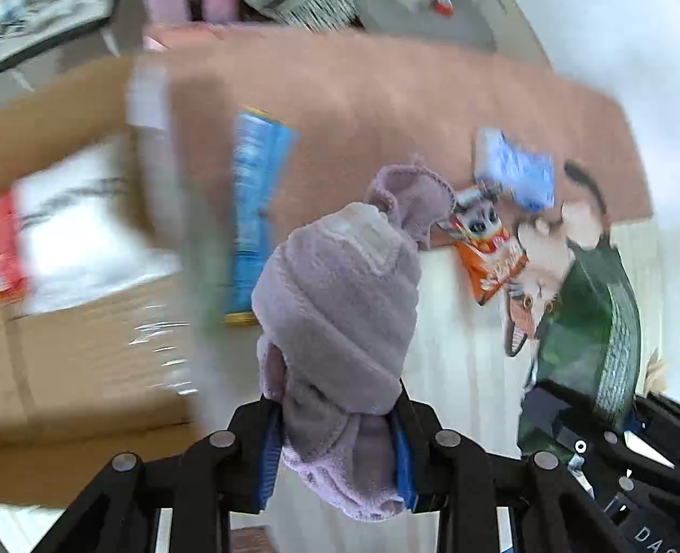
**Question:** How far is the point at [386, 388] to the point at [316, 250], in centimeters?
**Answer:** Estimated: 4.0 centimeters.

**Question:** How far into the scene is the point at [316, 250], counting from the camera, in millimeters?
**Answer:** 82 millimeters or so.

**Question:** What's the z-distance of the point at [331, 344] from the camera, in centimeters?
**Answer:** The camera is 8.0 centimeters from the point at [331, 344].

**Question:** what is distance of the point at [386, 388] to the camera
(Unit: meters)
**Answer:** The point at [386, 388] sits about 0.085 meters away.

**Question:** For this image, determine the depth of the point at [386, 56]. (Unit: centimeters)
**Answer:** That's 28.5 centimeters.

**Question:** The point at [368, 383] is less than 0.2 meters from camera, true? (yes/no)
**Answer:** Yes

